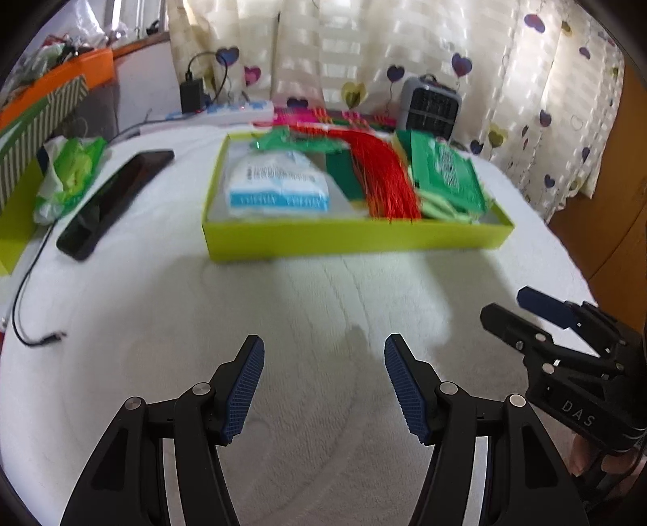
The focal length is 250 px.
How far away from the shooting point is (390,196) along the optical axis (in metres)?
0.165

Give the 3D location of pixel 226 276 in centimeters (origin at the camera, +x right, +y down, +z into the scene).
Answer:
(-6.4, 0.1, 15.7)

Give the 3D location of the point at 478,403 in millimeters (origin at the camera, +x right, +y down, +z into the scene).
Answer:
(54, 45, 66)

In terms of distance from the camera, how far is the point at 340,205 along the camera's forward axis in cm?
15.4

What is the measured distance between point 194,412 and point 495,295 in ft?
0.753

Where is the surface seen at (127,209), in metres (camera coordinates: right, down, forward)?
(-0.194, -0.065, 0.184)

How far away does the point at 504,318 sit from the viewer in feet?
0.391

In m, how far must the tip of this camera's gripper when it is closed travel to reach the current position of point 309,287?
0.042

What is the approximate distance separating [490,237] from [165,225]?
29.5cm

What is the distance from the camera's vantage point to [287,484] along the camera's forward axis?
89 millimetres

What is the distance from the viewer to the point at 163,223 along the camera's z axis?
0.583ft

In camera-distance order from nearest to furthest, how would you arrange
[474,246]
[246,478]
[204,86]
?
[246,478], [474,246], [204,86]

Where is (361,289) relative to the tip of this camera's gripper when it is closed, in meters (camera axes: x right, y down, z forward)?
(0.026, -0.025, 0.037)

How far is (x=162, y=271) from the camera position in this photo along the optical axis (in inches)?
5.93

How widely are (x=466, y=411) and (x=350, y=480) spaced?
0.076m

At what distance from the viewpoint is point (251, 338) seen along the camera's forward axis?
0.355ft

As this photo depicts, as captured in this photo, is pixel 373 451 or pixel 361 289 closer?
pixel 373 451

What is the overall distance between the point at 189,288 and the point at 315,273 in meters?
0.086

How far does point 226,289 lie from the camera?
0.152 meters

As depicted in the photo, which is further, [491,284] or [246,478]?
[491,284]

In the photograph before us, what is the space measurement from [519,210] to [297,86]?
0.481 m

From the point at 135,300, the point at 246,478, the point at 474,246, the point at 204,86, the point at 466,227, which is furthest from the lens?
the point at 204,86

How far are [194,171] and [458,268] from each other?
0.922ft

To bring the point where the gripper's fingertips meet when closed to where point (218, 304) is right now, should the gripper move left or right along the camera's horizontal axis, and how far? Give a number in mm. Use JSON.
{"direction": "left", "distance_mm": 65}

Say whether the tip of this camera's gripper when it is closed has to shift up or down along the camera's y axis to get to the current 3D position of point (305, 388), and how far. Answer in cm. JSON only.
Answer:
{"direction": "down", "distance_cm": 2.5}

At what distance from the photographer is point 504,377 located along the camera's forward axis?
5.32 inches

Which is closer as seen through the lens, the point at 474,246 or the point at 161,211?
the point at 161,211
